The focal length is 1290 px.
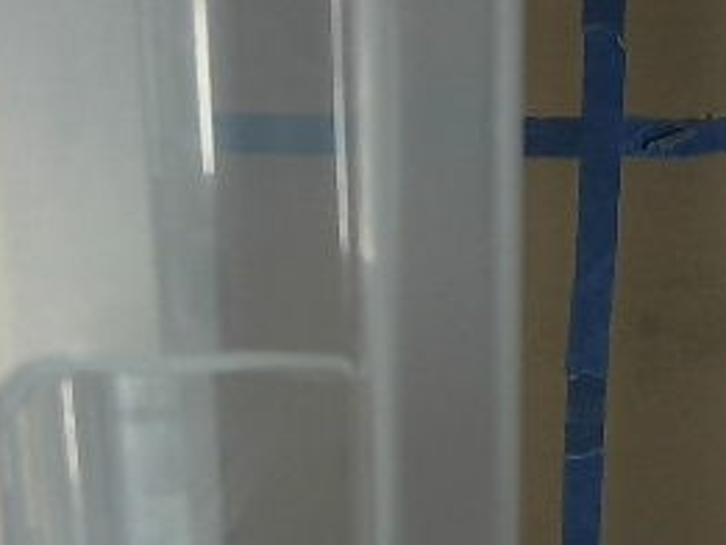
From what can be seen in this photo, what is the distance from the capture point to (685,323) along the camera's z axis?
0.322 m

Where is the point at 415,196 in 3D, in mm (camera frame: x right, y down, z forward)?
(13, -19, 316)

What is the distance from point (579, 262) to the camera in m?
0.319

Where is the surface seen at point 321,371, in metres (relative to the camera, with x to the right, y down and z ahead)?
(-0.010, 0.025, 0.332)

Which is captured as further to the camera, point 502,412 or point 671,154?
point 502,412

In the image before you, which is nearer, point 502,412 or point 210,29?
point 210,29

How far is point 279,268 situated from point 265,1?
0.066 m

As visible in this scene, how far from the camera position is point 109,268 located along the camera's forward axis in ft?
1.072

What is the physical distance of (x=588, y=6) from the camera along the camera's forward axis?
0.299m

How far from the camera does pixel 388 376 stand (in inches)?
13.05

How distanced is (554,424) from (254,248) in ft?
0.293

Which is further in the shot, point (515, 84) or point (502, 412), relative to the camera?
point (502, 412)

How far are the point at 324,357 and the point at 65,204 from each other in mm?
74

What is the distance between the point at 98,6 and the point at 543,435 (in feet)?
0.502

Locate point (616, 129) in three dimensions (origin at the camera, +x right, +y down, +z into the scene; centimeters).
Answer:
(6.1, -3.5, 30.7)

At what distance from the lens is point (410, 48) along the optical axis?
305 millimetres

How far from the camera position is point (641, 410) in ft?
1.082

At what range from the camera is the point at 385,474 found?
0.340m

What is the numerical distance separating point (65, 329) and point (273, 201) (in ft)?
0.207

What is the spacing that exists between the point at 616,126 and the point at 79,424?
156 millimetres

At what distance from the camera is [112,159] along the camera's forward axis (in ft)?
1.043
